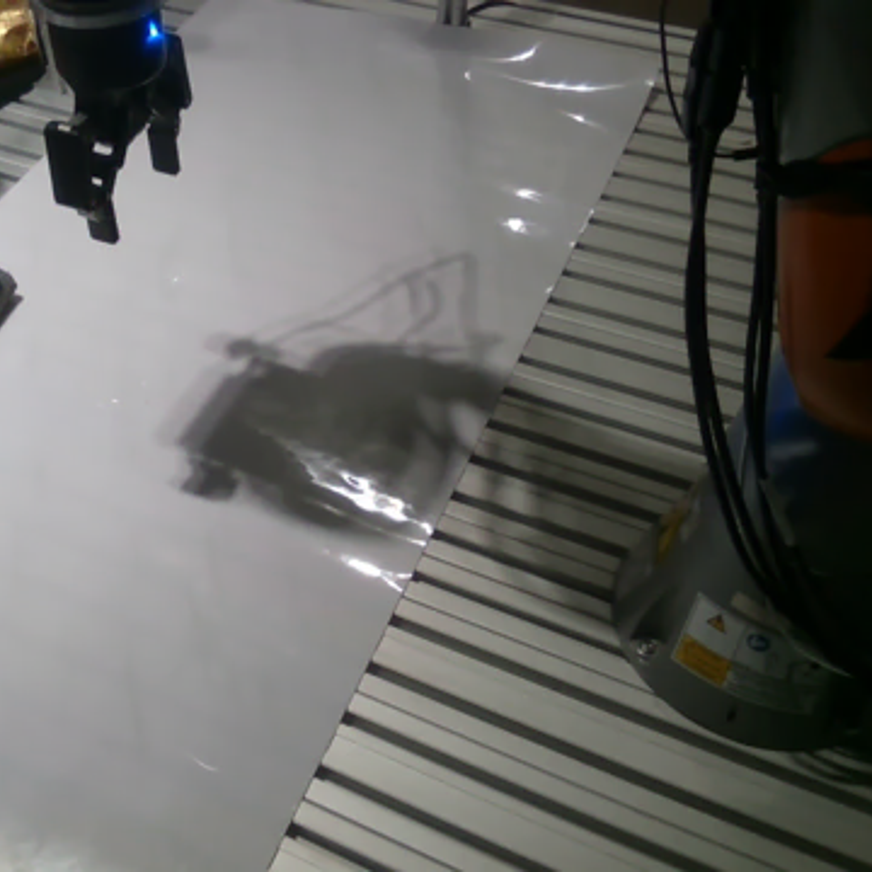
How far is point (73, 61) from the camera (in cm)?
71.7
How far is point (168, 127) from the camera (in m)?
0.831
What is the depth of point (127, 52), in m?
0.710
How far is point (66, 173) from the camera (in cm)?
74.4
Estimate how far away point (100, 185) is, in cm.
76.9
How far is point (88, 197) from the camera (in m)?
0.755
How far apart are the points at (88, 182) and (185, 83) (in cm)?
13.2
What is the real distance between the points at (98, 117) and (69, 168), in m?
0.039
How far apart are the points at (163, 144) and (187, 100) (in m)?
0.037
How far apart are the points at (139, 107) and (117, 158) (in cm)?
4.4
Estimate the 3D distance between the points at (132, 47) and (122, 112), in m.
0.056
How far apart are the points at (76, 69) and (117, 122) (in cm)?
5.0
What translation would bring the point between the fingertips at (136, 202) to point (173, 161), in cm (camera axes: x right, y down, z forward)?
2.6, -3.4, 1.2
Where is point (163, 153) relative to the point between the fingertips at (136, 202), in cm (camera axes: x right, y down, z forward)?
1.9, -3.9, 1.2
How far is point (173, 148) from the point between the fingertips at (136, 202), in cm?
4.9
